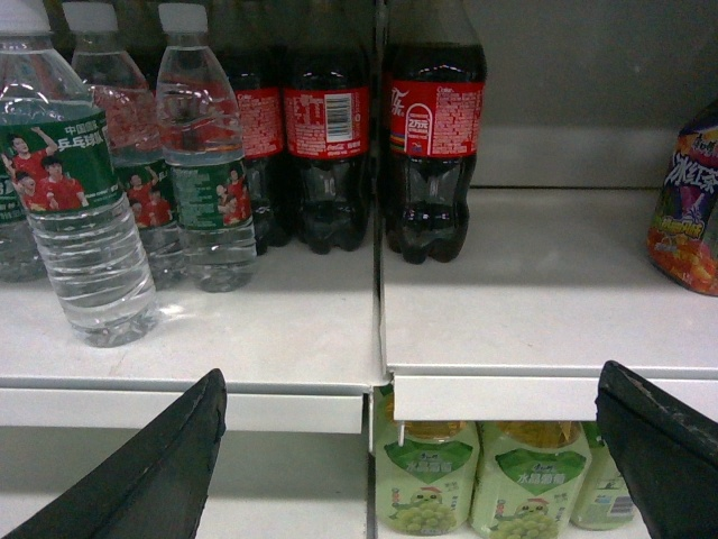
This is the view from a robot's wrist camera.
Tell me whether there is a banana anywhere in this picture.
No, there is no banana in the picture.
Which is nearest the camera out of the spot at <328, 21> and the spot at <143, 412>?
spot at <143, 412>
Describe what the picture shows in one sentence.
Two dark gripper fingers reach toward white store shelves holding various bottled drinks.
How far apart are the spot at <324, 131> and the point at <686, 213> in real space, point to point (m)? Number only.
0.314
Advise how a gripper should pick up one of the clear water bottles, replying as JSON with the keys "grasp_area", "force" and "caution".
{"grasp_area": "around the middle of the bottle, from the side", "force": "gentle but firm", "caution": "avoid squeezing the thin plastic too hard or knocking over neighbouring bottles"}
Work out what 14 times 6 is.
It is 84.
